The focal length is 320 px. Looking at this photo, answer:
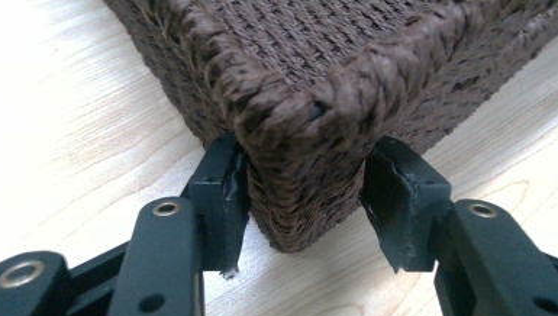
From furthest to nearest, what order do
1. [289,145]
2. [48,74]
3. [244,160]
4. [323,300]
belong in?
[48,74] → [323,300] → [244,160] → [289,145]

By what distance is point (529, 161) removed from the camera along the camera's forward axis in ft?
0.57

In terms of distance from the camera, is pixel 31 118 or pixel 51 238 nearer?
pixel 51 238

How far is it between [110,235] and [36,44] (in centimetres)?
15.5

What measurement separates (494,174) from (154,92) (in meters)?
0.21

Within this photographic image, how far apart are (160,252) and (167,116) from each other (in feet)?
0.47

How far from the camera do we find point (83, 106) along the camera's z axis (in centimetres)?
19.7

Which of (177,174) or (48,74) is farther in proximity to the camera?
(48,74)

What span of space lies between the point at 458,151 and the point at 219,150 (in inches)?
5.81

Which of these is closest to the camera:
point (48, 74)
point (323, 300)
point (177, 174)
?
point (323, 300)

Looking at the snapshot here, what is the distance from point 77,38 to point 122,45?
0.03 m

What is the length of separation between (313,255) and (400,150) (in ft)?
0.27

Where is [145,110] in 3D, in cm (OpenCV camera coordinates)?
(-8.1, -2.9, 19.5)

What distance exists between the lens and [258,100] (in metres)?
0.07

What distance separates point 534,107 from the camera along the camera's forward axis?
189 mm

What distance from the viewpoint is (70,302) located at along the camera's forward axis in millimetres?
62

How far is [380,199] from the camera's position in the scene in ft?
0.30

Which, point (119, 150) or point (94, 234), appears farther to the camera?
point (119, 150)

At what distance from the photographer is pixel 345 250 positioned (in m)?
0.16

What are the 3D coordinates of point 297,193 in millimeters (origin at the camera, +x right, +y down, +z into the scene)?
(5, 10, 85)

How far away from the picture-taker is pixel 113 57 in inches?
8.42

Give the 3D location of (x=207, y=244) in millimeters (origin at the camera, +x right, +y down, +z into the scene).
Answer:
(-18, 22, 79)

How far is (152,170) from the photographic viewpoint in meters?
0.18
